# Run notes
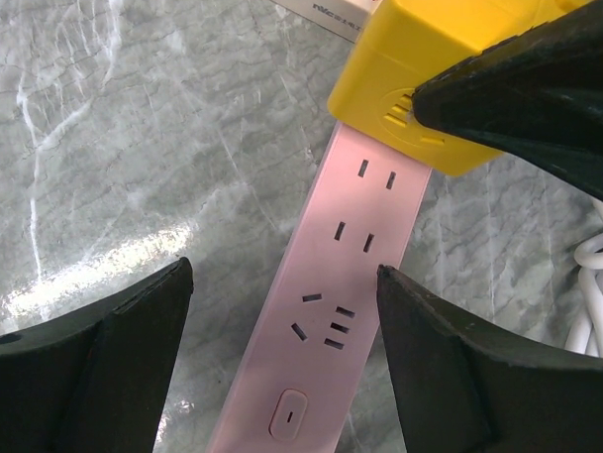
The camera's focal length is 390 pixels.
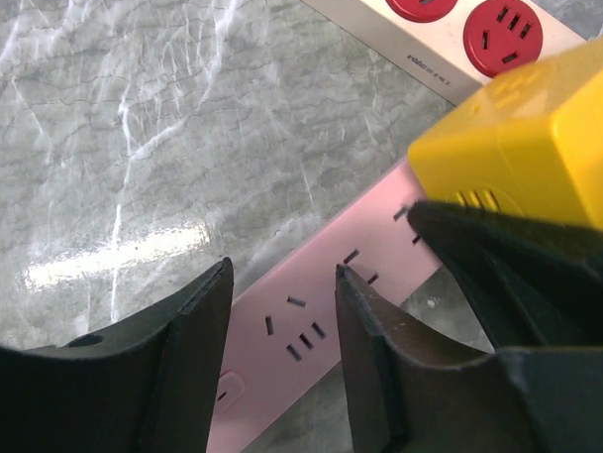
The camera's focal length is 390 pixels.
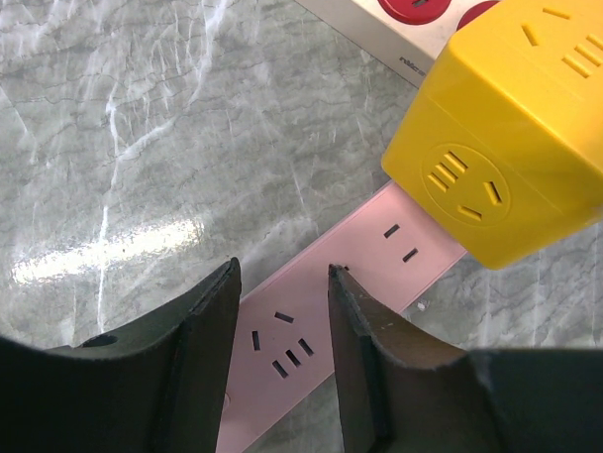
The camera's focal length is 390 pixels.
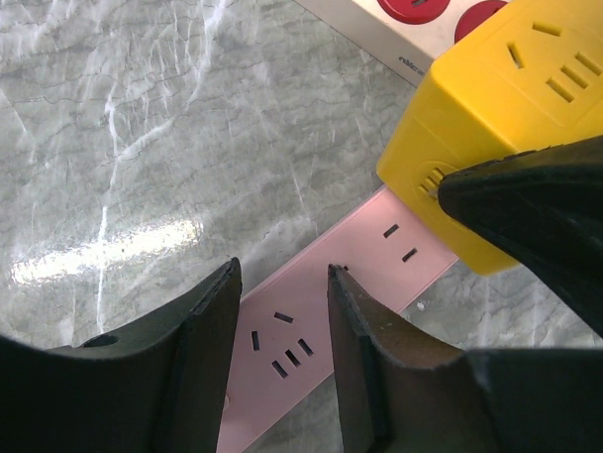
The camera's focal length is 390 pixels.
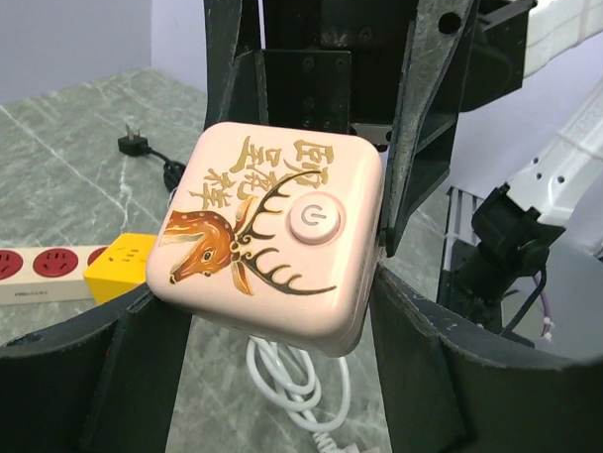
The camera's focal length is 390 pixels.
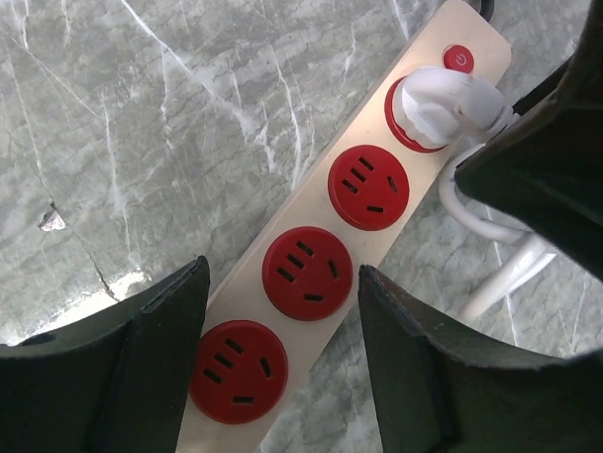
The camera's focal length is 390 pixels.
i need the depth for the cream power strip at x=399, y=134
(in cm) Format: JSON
{"result_cm": 17.0}
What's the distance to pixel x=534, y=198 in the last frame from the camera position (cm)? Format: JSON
{"result_cm": 12.9}
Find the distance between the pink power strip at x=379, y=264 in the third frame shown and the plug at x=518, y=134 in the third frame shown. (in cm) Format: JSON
{"result_cm": 7.6}
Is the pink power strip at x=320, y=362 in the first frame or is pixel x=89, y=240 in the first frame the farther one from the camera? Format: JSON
{"result": "pixel x=89, y=240 in the first frame"}
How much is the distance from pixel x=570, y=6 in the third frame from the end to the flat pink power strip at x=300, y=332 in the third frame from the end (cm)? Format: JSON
{"result_cm": 13.3}
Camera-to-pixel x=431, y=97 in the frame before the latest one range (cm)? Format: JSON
{"result_cm": 12.2}
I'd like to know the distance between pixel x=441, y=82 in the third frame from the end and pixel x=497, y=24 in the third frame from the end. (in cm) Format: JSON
{"result_cm": 2.4}
